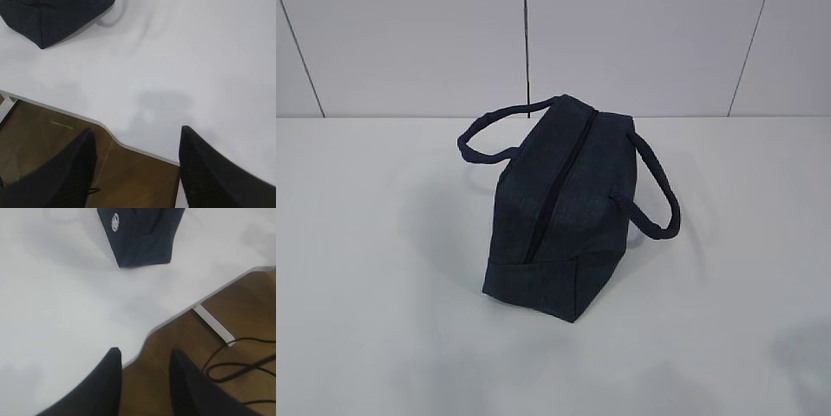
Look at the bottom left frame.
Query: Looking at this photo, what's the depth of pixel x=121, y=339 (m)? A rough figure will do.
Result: about 0.41 m
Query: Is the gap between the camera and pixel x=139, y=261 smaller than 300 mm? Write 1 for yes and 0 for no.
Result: 0
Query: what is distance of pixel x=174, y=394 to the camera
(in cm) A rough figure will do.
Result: about 11 cm
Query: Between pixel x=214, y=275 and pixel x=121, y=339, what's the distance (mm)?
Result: about 275 mm
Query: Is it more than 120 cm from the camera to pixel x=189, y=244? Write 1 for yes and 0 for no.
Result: 0
